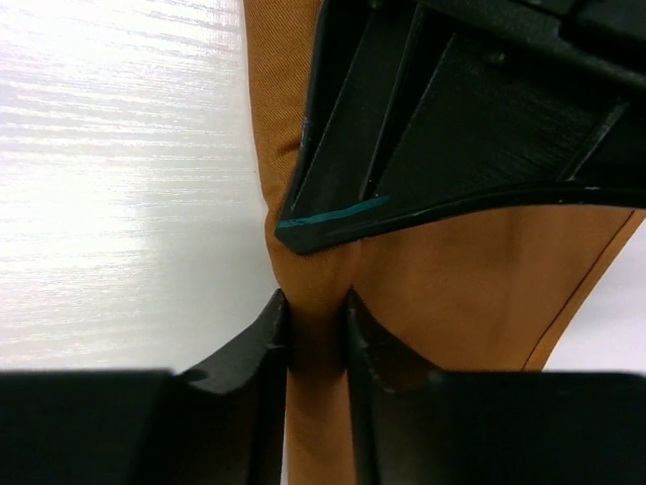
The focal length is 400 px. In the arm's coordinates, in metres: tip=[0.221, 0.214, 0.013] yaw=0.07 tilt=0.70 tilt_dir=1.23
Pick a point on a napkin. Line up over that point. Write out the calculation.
Napkin: pixel (474, 273)
Spot straight below the gripper: (316, 298)
Gap right in the picture ≈ 0.075 m
Gap up in the picture ≈ 0.001 m
Picture right, in the arm's axes = (cos(yaw), sin(yaw)) = (cos(0.07), sin(0.07)) = (0.998, 0.070)
Picture up, in the arm's axes = (-sin(yaw), cos(yaw)) = (-0.070, 0.998)
Move = gap right * picture right + gap up * picture up = 0.075 * (0.998, 0.070) + 0.001 * (-0.070, 0.998) = (0.075, 0.006) m
New position = tip + move = (0.221, 0.214) + (0.075, 0.006) = (0.296, 0.220) m
Length of the move = sqrt(0.075^2 + 0.006^2) = 0.075 m
Lined up before the move (within 0.02 m)? 0.075 >= 0.02, so no
